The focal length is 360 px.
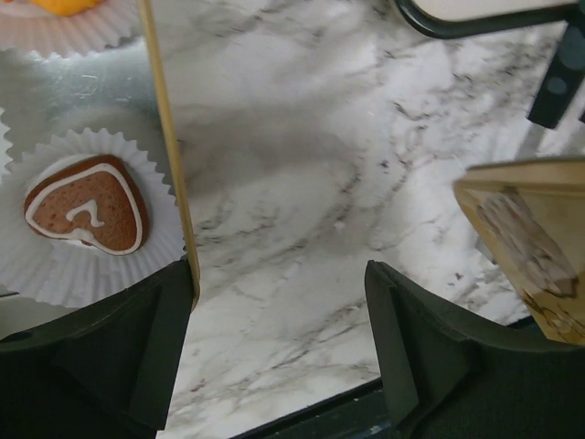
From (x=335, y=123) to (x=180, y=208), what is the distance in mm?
93

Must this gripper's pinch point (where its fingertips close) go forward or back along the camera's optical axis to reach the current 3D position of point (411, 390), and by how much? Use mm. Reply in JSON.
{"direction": "back", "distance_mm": 56}

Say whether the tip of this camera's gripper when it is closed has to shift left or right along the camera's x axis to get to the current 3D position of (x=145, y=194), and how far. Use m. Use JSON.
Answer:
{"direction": "left", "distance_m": 0.065}

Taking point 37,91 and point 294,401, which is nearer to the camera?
point 37,91

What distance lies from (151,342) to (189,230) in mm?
90

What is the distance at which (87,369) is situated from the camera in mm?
72

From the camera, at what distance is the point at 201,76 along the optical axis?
0.162 m

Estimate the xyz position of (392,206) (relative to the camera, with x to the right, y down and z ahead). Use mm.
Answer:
(64, -12, 235)

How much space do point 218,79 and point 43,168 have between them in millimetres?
85

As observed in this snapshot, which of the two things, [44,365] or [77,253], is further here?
[77,253]

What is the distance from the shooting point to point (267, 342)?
25.8 cm

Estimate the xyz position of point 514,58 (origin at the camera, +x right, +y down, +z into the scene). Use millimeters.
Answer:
(131, -99, 212)

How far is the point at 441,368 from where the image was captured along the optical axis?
0.243ft

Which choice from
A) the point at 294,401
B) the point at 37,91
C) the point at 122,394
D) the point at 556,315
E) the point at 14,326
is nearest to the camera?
the point at 122,394

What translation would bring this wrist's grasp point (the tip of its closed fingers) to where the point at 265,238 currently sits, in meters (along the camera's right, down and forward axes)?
(-0.011, -0.010, 0.065)

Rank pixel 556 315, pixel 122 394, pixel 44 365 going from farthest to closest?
pixel 556 315
pixel 122 394
pixel 44 365

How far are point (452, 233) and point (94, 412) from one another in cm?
25.3

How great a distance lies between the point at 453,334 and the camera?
0.239 ft

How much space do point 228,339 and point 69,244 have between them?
121mm

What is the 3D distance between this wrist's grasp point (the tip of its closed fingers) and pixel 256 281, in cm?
8.2

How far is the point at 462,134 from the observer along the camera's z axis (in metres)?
0.227

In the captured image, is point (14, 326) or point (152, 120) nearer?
point (152, 120)

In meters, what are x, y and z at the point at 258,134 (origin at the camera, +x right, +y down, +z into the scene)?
(-0.019, -0.045, 0.183)

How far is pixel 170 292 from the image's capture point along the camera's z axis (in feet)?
0.395

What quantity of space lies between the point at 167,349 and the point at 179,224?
7.9 cm

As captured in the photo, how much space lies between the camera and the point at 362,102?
0.194m

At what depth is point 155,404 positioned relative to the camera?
10.7 cm
